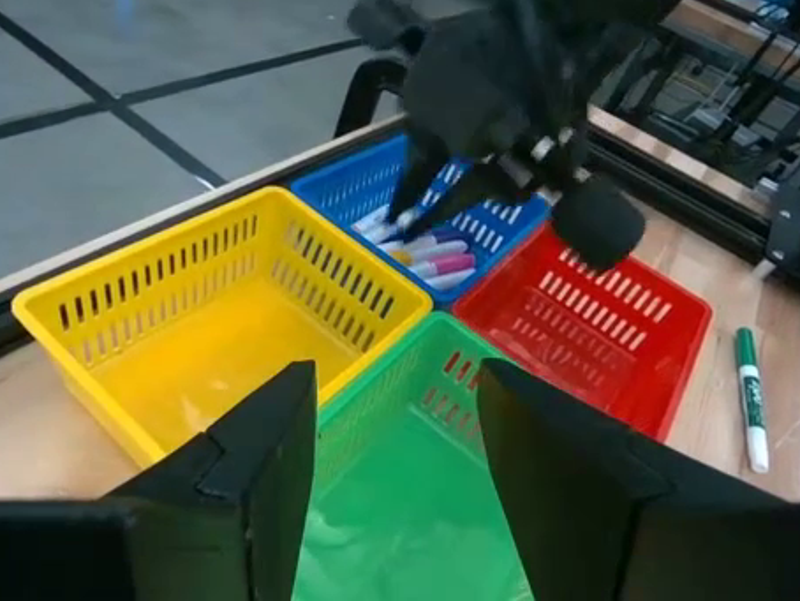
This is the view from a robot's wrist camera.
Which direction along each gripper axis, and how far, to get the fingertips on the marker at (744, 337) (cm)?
28.2 cm right / 12.2 cm down / 28.8 cm forward
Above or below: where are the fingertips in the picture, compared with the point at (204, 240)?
below
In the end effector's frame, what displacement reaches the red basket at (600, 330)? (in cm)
15.9 cm right / 10.4 cm down / 25.9 cm forward
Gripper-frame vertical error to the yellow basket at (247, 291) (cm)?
5.8 cm down
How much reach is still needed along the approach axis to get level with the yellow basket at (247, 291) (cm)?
21.0 cm
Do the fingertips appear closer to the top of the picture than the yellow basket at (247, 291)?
no
